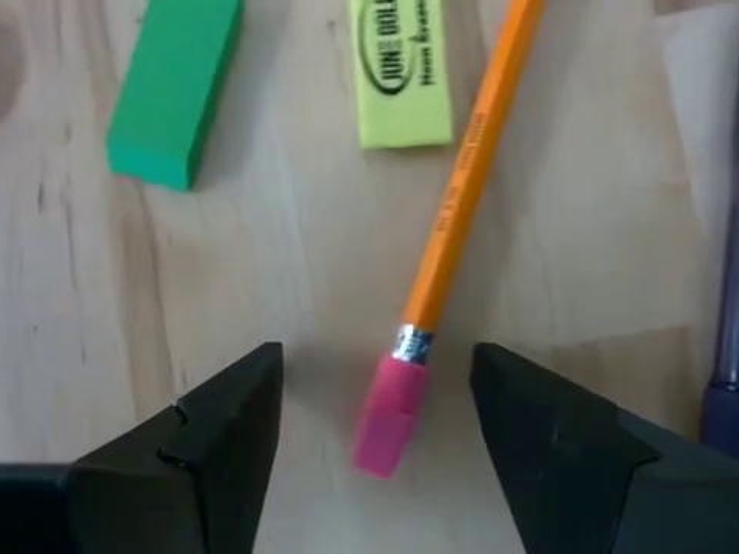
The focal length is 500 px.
How far off is the spot at (682, 310) from whoever took this picture in m? Digits only.

0.113

The spot at (133, 448) or the spot at (30, 151), farther from camera?

spot at (30, 151)

The spot at (242, 134) and the spot at (388, 257): distance in m? Digits only.

0.044

Looking at this photo, what's the depth of the spot at (388, 257) in m? Digits only.

0.112

How far back from the lens is the spot at (602, 459) in m? Digits only.

0.065

